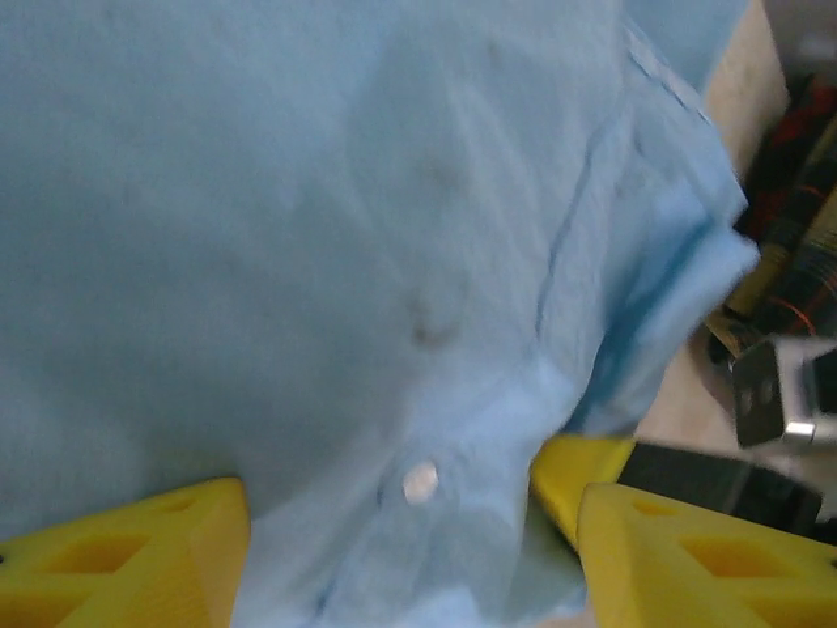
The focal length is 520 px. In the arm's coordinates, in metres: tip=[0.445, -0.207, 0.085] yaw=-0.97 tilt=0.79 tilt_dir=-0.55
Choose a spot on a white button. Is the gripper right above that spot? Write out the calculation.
White button: at (425, 483)
Spot straight below the gripper: (337, 462)
Offset right in the picture ≈ 0.029 m
Offset up in the picture ≈ -0.016 m
Picture right, in the arm's axes = (cos(yaw), sin(yaw)) = (cos(-0.97), sin(-0.97)) = (0.565, -0.825)
Picture up, in the arm's axes = (-sin(yaw), cos(yaw)) = (0.825, 0.565)
Move = offset right · picture right + offset up · picture up = 0.029 · (0.565, -0.825) + (-0.016) · (0.825, 0.565) = (0.003, -0.033) m
Target = tip + move = (0.445, -0.207) + (0.003, -0.033) = (0.448, -0.240) m
Length of the move = √(0.003² + (-0.033)²) = 0.033 m
Lined up (within 0.02 m)? 0.033 ≥ 0.02, so no
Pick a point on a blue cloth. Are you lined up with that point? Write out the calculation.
Blue cloth: at (330, 247)
Spot straight below the gripper: (337, 462)
Offset right in the picture ≈ -0.002 m
Offset up in the picture ≈ 0.046 m
Picture right, in the arm's axes = (cos(yaw), sin(yaw)) = (cos(-0.97), sin(-0.97)) = (0.565, -0.825)
Picture up, in the arm's axes = (-sin(yaw), cos(yaw)) = (0.825, 0.565)
Move = offset right · picture right + offset up · picture up = -0.002 · (0.565, -0.825) + 0.046 · (0.825, 0.565) = (0.037, 0.028) m
Target = tip + move = (0.445, -0.207) + (0.037, 0.028) = (0.482, -0.179) m
Length of the move = √(0.037² + 0.028²) = 0.046 m
Lined up (within 0.02 m)? 0.046 ≥ 0.02, so no
